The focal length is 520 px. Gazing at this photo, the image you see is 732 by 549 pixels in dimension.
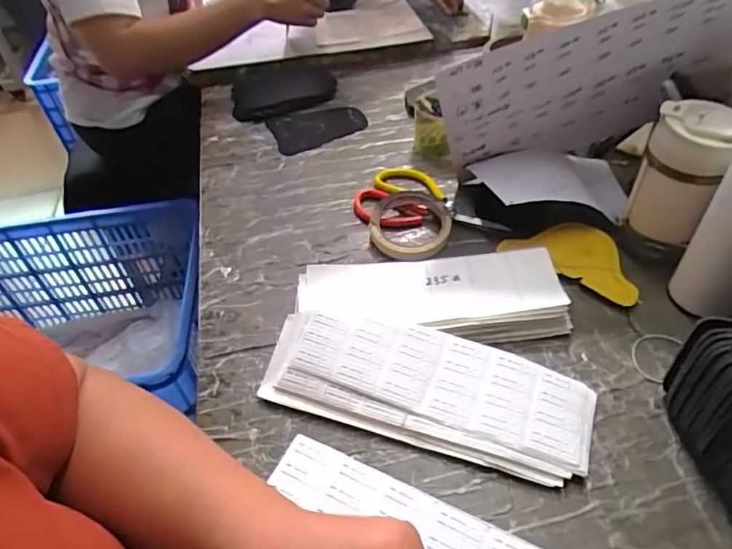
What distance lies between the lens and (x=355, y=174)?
2.345ft

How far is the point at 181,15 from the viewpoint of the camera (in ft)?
2.733

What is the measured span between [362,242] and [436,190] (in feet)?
0.426

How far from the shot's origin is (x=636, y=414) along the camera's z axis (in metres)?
0.452

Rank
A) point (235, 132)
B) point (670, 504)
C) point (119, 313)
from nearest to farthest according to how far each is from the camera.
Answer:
point (670, 504), point (235, 132), point (119, 313)

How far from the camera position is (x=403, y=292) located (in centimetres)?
52.7

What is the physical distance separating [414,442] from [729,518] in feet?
0.776

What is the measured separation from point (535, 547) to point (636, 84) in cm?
48.4

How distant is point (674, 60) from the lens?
0.552 meters

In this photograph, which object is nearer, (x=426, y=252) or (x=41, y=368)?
(x=41, y=368)

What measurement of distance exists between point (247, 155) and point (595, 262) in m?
0.488

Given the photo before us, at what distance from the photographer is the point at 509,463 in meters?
0.414

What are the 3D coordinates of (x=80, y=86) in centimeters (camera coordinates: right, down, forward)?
(-50.9, -33.5, 93.3)

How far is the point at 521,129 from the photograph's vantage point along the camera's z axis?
0.615 m

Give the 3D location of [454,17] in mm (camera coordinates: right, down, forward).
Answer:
(175, -510, 1040)

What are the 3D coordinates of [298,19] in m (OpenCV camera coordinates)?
(-0.106, -0.401, 0.822)

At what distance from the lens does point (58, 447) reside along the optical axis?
0.995 feet

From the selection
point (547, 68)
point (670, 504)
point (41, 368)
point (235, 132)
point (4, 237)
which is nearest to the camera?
point (41, 368)

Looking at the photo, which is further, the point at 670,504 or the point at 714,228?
the point at 714,228

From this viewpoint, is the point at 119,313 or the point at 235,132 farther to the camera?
the point at 119,313

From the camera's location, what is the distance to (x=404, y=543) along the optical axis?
24.0cm

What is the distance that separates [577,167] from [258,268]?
0.410 metres

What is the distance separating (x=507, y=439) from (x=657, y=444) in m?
0.126
